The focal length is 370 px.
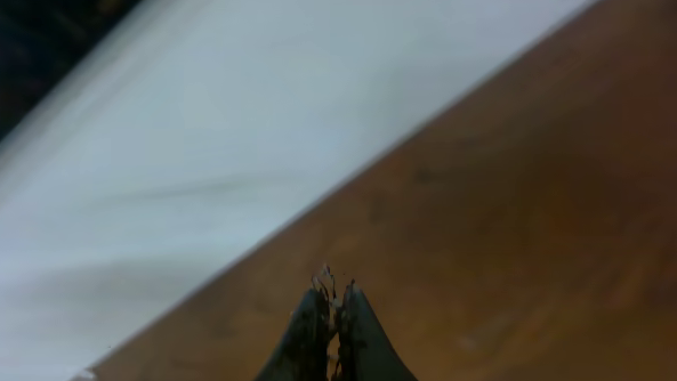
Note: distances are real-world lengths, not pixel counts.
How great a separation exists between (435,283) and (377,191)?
174 mm

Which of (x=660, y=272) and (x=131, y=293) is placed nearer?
(x=660, y=272)

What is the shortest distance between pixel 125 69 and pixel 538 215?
50.6 centimetres

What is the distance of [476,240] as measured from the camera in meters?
0.480

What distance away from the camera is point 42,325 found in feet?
2.054

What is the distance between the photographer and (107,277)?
600 millimetres

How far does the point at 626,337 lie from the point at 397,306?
23.7 cm

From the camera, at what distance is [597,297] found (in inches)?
15.42

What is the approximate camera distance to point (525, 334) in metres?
0.407

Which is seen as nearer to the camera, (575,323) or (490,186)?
(575,323)

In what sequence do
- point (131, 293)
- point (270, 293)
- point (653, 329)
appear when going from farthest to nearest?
point (131, 293) → point (270, 293) → point (653, 329)

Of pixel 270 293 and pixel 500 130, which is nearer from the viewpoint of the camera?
pixel 500 130

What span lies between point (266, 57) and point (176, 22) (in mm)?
104

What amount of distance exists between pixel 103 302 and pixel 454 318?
589 millimetres

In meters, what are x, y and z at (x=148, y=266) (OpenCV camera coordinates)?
(-0.321, 0.129, 0.616)

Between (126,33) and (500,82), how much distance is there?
0.507 meters

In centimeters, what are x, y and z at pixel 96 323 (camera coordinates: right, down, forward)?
(-45.1, 24.8, 67.2)

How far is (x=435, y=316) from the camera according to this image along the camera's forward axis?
46.2 cm

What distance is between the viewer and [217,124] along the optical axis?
0.477 meters

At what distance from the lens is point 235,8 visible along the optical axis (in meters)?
0.389

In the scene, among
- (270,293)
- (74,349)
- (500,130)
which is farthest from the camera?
(74,349)

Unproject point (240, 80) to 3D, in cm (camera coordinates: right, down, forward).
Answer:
(-12.0, -13.4, 44.6)

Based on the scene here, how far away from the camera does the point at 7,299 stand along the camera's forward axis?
55.6 centimetres
